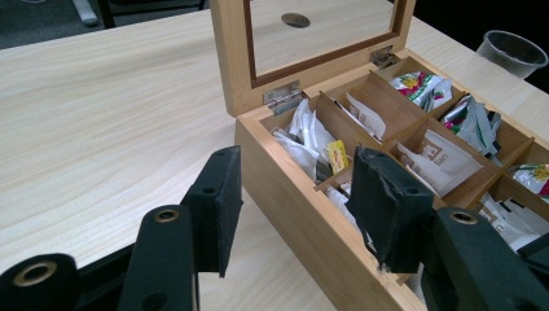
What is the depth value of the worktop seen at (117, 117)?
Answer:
It's about 28.7 cm away.
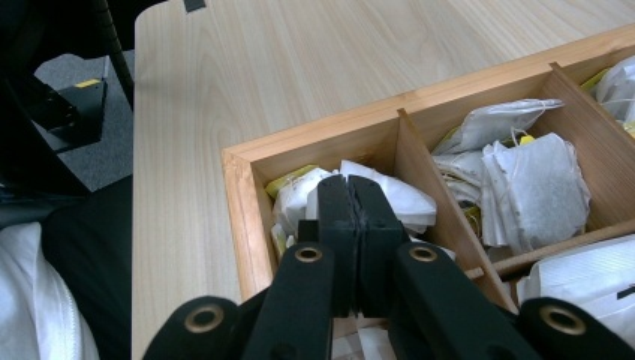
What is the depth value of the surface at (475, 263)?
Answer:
It's about 10.7 cm away.
